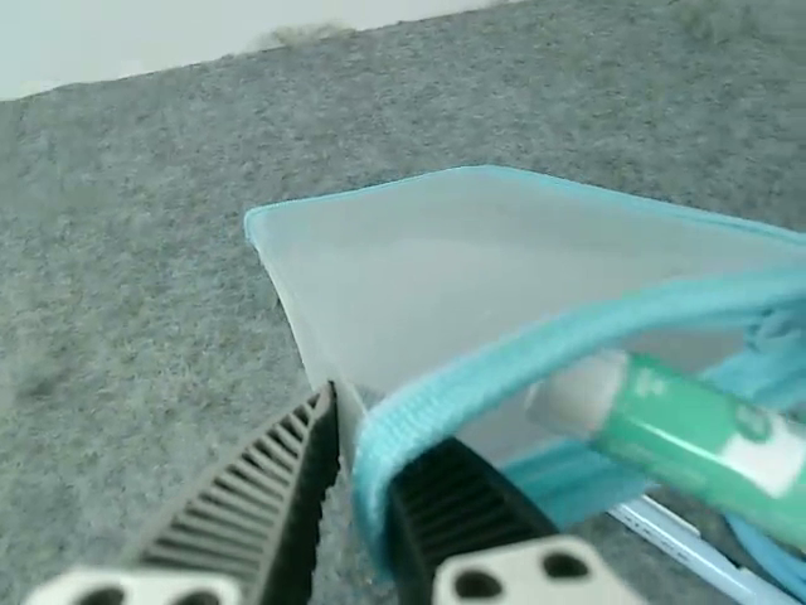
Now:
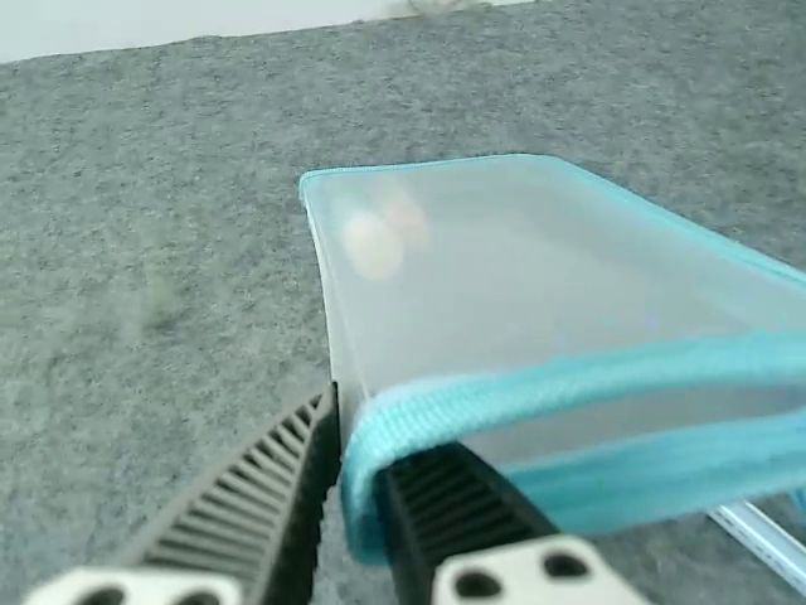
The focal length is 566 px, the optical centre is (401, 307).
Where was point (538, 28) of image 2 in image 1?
[401, 49]
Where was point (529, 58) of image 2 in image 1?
[395, 79]
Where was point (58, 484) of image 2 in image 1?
out of view
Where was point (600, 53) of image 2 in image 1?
[460, 69]
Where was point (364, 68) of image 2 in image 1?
[234, 103]
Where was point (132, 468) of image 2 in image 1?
[15, 546]
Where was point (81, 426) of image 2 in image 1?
out of view
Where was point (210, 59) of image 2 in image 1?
[77, 107]
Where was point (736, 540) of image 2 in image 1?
[615, 518]
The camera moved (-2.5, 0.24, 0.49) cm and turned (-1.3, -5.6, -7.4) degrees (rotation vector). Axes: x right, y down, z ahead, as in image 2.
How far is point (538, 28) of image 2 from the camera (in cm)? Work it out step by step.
Match in image 1: (401, 49)
Lens distortion: small
Without the rotation = (401, 49) rotated by (1.3, 5.6, 7.4) degrees = (491, 37)
Disparity in x = 491 - 538 = -47 px
Pixels from centre = 491 - 401 = 90 px
Depth = (focal length * move right - pixels from centre * move ahead) / disparity = (566 * (-2.5) - 90 * 0.49) / (-47) = (-1415 - 44.1) / (-47) = -1459.1 / (-47) = 31.0 cm
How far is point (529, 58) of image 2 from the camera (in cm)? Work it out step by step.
Match in image 1: (395, 79)
Lens distortion: small
Without the rotation = (395, 79) rotated by (1.3, 5.6, 7.4) degrees = (481, 67)
Disparity in x = 481 - 529 = -48 px
Pixels from centre = 481 - 401 = 80 px
Depth = (focal length * move right - pixels from centre * move ahead) / disparity = (566 * (-2.5) - 80 * 0.49) / (-48) = (-1415 - 39.2) / (-48) = -1454.2 / (-48) = 30.3 cm
